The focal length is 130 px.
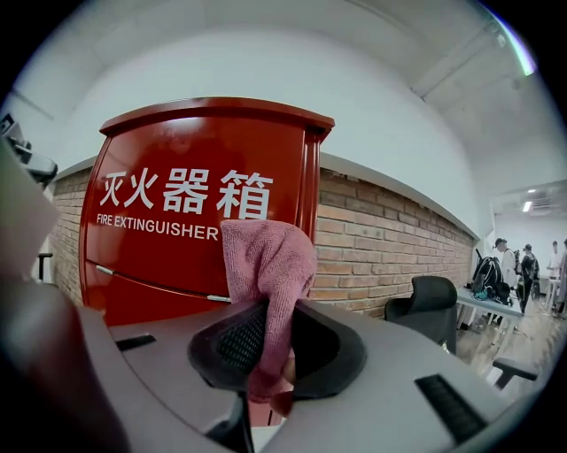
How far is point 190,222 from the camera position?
0.353 feet

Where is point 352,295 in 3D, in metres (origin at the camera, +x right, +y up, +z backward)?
(0.318, -0.301, -0.536)

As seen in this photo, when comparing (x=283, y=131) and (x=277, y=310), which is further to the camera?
(x=283, y=131)

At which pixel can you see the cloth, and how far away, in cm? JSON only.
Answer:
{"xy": [267, 256], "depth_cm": 10.6}

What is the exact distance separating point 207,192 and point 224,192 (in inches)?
0.63

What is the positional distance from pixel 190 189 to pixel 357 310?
0.749 m

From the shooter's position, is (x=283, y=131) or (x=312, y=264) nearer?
(x=312, y=264)

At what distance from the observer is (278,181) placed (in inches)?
4.84

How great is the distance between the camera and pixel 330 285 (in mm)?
521

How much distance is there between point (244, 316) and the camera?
0.071 metres

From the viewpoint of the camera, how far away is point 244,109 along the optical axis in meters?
0.111

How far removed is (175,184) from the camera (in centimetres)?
10.5

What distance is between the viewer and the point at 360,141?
0.424m

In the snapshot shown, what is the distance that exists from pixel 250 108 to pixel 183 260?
0.166 m

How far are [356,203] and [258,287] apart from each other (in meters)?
0.603

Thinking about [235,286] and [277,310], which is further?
[235,286]

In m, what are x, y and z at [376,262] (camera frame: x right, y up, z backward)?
(0.459, -0.157, -0.564)

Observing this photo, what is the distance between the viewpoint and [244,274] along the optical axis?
0.347 ft
